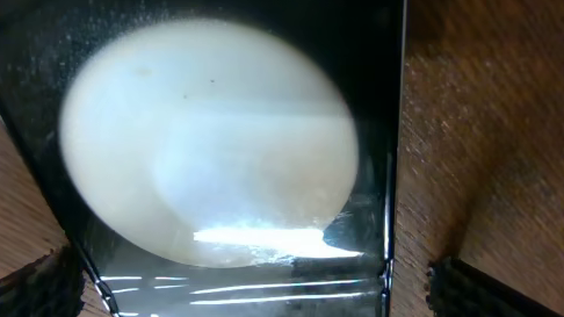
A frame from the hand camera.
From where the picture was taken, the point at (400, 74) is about 0.07 meters away.
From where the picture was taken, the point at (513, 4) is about 0.07 meters away.
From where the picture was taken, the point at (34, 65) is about 0.07 meters away.
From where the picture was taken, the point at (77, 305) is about 0.09 meters away.
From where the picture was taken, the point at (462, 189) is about 0.09 meters away.
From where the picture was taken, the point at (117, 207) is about 0.08 meters away.
